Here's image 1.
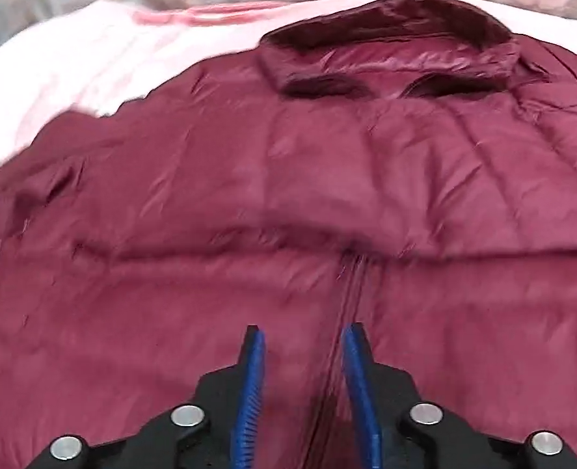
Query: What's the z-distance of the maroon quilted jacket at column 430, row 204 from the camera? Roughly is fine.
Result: 197 mm
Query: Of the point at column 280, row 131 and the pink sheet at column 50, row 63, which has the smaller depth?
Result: The point at column 280, row 131
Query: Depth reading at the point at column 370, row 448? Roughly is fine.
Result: 71 mm
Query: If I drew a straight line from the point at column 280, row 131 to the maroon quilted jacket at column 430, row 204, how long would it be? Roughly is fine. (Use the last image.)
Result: 108 mm
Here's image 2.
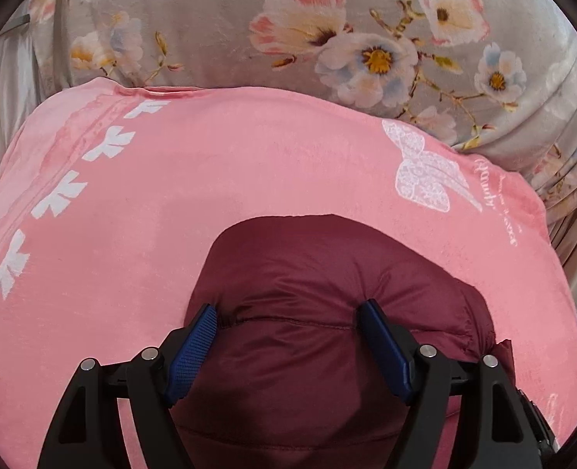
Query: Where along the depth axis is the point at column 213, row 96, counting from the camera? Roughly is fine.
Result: 436 mm
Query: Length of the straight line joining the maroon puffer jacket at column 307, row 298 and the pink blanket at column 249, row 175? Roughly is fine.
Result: 238 mm
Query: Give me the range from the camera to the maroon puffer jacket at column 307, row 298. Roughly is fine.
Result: 108 mm
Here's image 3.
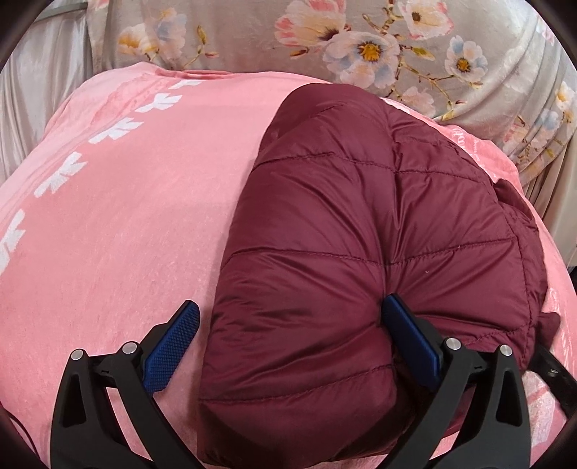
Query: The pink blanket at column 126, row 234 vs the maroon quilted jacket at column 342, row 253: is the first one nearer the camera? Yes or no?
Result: No
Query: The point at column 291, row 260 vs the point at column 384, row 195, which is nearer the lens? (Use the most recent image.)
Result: The point at column 291, row 260
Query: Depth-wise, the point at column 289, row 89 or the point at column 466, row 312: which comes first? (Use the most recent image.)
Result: The point at column 466, row 312
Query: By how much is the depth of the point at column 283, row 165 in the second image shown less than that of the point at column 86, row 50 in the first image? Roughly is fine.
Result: 154 mm
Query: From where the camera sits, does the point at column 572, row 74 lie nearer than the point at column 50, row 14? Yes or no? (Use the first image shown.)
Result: Yes
